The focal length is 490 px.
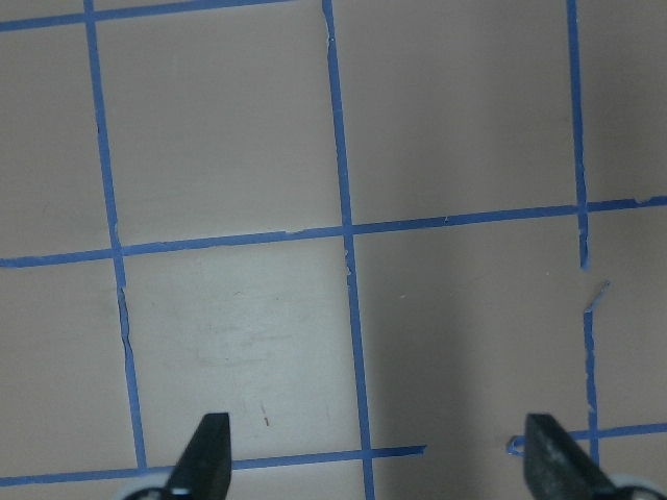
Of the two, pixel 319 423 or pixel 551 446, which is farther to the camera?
pixel 319 423

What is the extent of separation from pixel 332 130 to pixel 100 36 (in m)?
0.245

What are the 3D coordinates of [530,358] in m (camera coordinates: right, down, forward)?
(0.199, 0.116, 0.514)

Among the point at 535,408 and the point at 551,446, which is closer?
the point at 551,446

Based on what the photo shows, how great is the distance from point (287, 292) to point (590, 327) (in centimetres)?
31.9

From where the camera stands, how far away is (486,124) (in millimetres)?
486

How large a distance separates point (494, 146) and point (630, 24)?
0.574ft

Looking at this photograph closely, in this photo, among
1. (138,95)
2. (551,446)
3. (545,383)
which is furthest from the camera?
(545,383)

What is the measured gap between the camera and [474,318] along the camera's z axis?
0.508 m

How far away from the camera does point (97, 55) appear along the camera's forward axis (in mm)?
478

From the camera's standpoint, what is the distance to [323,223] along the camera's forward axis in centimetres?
49.7

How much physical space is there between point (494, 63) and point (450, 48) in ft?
0.149

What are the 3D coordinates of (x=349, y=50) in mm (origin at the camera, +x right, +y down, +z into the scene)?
(7, -195, 478)

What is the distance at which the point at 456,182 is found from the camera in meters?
0.493

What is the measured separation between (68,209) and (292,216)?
0.748 ft

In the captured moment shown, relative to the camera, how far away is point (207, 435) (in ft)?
0.407

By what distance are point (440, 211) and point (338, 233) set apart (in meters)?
0.106

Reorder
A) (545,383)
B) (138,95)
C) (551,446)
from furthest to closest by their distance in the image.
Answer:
(545,383) → (138,95) → (551,446)

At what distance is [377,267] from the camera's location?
0.502 meters

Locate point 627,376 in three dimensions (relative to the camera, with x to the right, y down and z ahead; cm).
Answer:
(30.3, 13.6, 51.6)

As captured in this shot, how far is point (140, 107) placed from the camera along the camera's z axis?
19.04 inches

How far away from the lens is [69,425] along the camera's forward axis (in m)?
0.518
